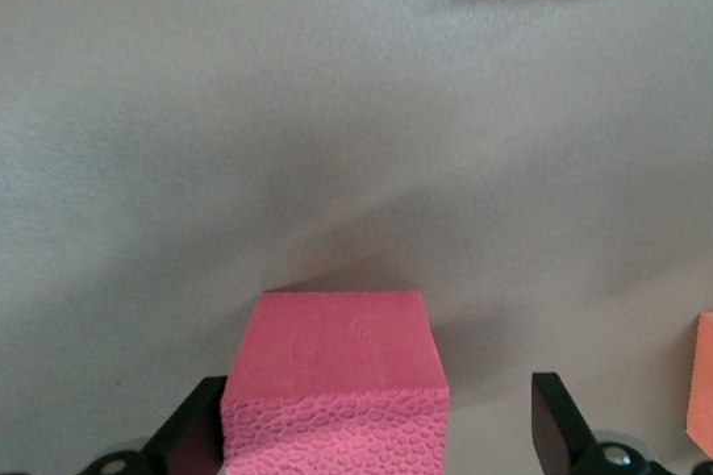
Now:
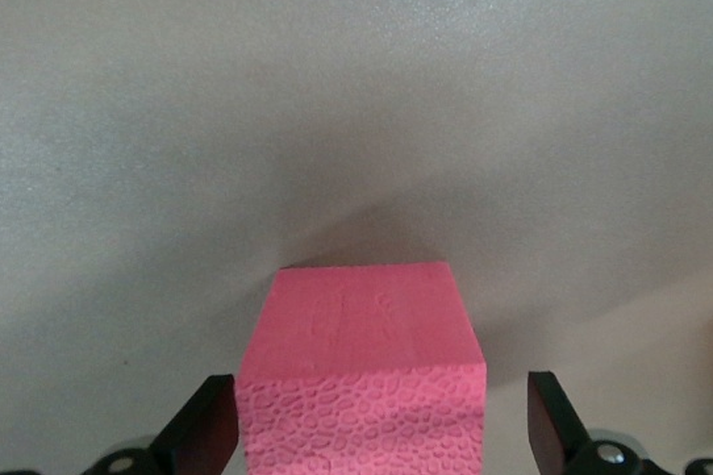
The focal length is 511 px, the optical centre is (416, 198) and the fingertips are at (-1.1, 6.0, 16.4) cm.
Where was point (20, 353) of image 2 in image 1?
[11, 357]
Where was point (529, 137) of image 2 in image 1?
[500, 179]
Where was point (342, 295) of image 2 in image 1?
[321, 320]
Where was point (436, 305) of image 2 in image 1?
[406, 332]
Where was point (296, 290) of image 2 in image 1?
[278, 313]
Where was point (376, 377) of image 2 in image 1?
[349, 399]
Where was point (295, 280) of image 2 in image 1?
[277, 304]
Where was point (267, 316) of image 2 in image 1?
[251, 338]
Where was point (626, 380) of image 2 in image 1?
[587, 402]
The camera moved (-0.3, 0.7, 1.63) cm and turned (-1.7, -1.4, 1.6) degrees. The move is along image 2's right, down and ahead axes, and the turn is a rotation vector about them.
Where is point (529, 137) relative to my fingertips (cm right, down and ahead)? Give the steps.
In image 1: (500, 179)
Lens distortion: small
Corrected for the turn = (500, 179) rotated by (1.7, 1.4, -1.6) degrees = (512, 161)
Parallax in y = 161 - 137 = 24 px
Pixels from centre = 161 - 198 = -37 px
Depth = (focal length * move down - pixels from centre * move ahead) / parallax = (511 * 0.7 - (-37) * 1.63) / 24 = (357.7 - (-60.31)) / 24 = 418.01 / 24 = 17.4 cm
Right of the camera = (x - centre x) * depth / focal length = (529 - 416) * 17.4 / 511 = 3.8 cm
Down from the camera = (y - centre y) * depth / focal length = (137 - 198) * 17.4 / 511 = -2.1 cm
Offset = (right, down, depth) - fingertips = (3.8, -2.1, 17.4) - (-1.1, 6.0, 16.4) = (4.9, -8.1, 1.0) cm
Is that point where the fingertips would close? no
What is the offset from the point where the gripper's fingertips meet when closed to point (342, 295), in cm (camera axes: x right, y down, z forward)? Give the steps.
In image 1: (321, 320)
Lens distortion: small
Corrected for the turn = (321, 320) rotated by (1.7, 1.4, -1.6) degrees = (338, 306)
Parallax in y = 306 - 295 = 11 px
Pixels from centre = 306 - 198 = 108 px
Depth = (focal length * move down - pixels from centre * move ahead) / parallax = (511 * 0.7 - 108 * 1.63) / 11 = (357.7 - 176.04) / 11 = 181.66 / 11 = 16.5 cm
Right of the camera = (x - centre x) * depth / focal length = (342 - 416) * 16.5 / 511 = -2.4 cm
Down from the camera = (y - centre y) * depth / focal length = (295 - 198) * 16.5 / 511 = 3.1 cm
Offset = (right, down, depth) - fingertips = (-2.4, 3.1, 16.5) - (-1.1, 6.0, 16.4) = (-1.3, -2.9, 0.1) cm
Is that point where the fingertips would close? no
